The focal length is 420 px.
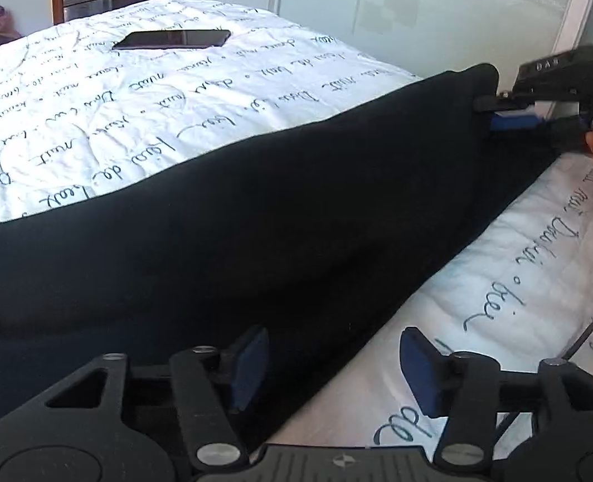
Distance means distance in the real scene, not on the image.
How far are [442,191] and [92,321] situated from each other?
0.758 ft

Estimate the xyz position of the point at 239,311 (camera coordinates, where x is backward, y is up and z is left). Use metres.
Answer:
(-0.199, -0.034, 0.028)

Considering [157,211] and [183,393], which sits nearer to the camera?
[183,393]

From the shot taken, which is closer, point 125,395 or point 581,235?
point 125,395

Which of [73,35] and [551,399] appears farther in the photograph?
[73,35]

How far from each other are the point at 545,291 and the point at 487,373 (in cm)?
18.0

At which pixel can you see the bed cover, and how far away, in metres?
(69,113), 0.359 metres

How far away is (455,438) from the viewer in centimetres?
6.3

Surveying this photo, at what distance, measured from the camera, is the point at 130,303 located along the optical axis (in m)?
0.19

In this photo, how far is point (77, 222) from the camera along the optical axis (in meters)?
0.22

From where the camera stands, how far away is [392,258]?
0.23 meters

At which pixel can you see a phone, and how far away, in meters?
(173, 39), 0.516 meters

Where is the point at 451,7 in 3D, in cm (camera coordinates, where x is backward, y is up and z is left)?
(-62.9, 42.6, -27.0)

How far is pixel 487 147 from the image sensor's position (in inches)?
13.02

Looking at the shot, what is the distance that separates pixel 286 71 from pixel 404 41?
43.0cm

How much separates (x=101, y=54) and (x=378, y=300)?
1.639 feet

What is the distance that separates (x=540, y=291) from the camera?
8.96 inches

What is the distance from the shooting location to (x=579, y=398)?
7.2cm

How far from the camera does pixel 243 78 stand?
419 millimetres
